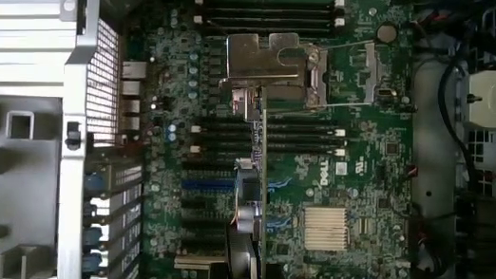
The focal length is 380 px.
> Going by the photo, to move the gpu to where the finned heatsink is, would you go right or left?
Right.
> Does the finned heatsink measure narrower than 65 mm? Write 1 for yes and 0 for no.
1
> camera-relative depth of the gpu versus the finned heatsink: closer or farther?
Closer.
